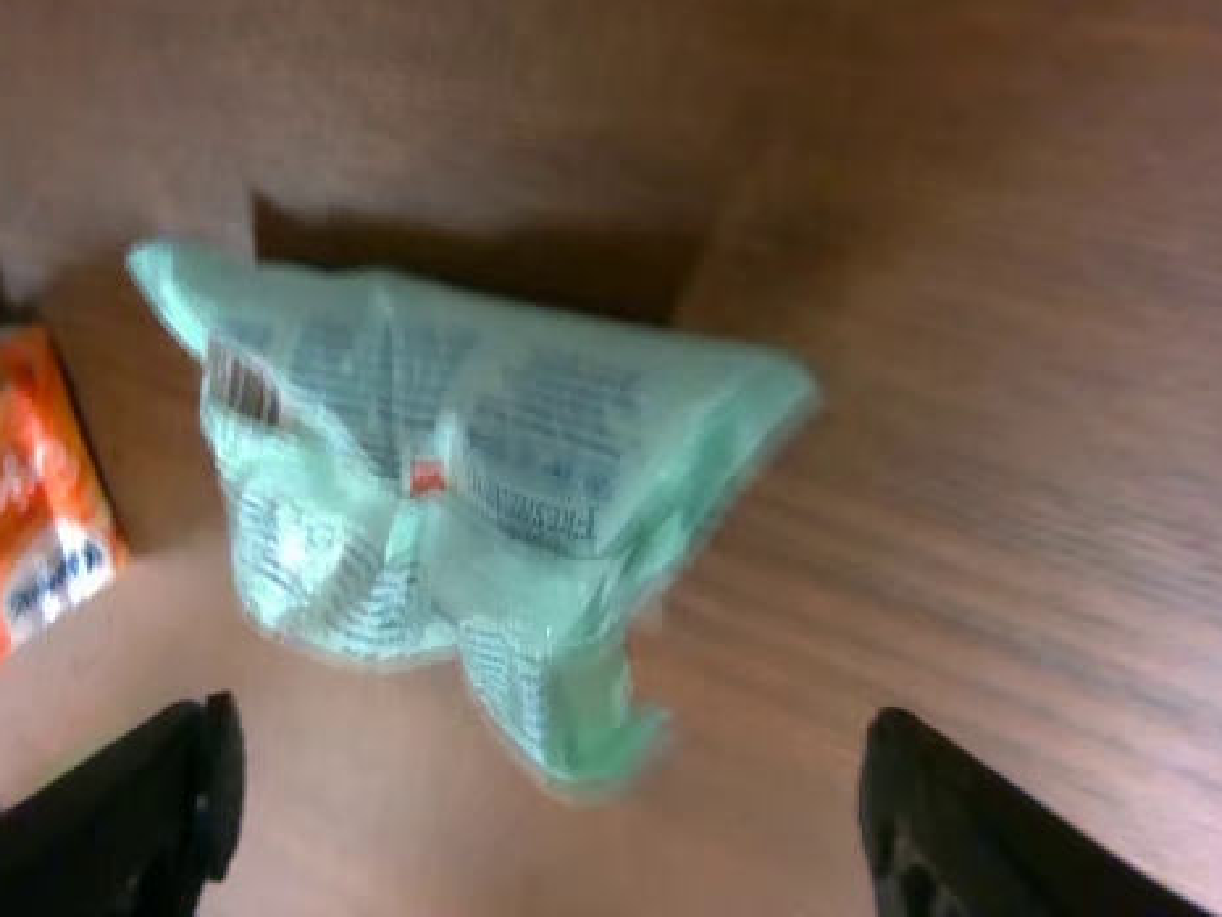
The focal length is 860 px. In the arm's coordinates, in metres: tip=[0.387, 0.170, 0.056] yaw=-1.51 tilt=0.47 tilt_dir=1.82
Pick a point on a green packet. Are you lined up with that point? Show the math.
Green packet: at (487, 453)
Spot straight below the gripper: (612, 621)
Error right in the image ~ -0.022 m
Error up in the image ~ 0.017 m
Image right, in the arm's axes = (cos(yaw), sin(yaw)) = (cos(-1.51), sin(-1.51)) = (0.061, -0.998)
Image up, in the arm's axes = (-sin(yaw), cos(yaw)) = (0.998, 0.061)
Move = error right * image right + error up * image up = -0.022 * (0.061, -0.998) + 0.017 * (0.998, 0.061) = (0.016, 0.023) m
Target = tip + move = (0.387, 0.170) + (0.016, 0.023) = (0.403, 0.193) m
Distance to move = sqrt(0.016**2 + 0.023**2) = 0.028 m
Lined up (within 0.02 m)? 0.028 >= 0.02, so no
